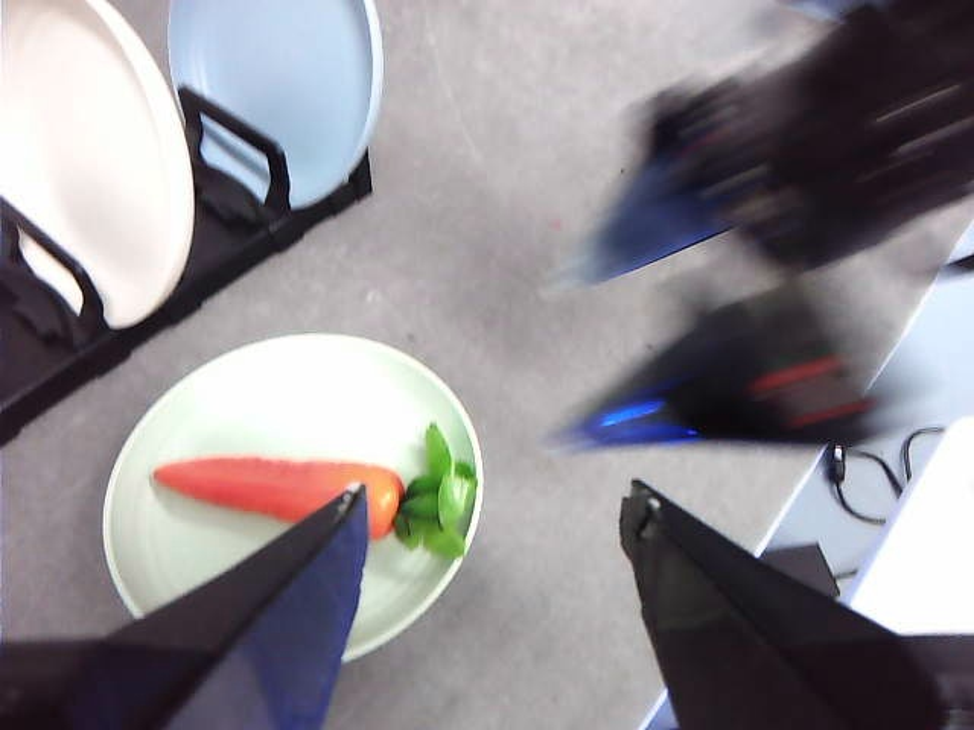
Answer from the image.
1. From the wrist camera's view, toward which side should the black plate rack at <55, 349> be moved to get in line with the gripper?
right
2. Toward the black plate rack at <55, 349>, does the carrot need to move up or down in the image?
up
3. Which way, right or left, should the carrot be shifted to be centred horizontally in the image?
right
